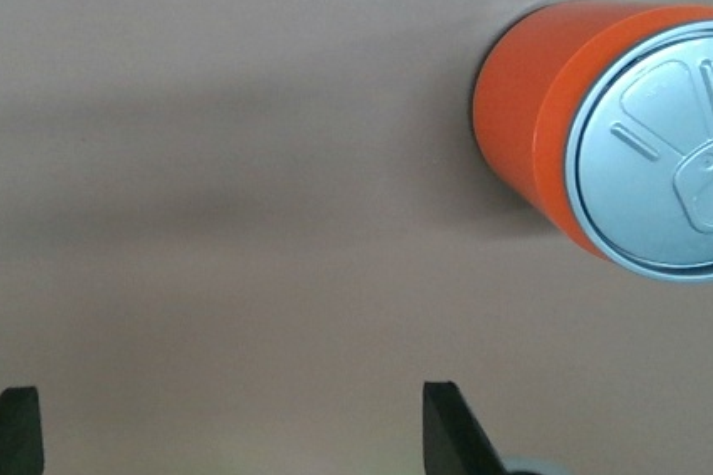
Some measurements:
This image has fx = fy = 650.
- in-plane offset from the gripper's centerline to the orange can (cm; use signs: + is left and down): -23.7, -5.4
- the grey pull-tab lid gripper-relative location (cm; use signs: + is left and down and forward): -26.3, -3.9, 23.1
- forward TCP travel left to the orange can (cm): 23.2
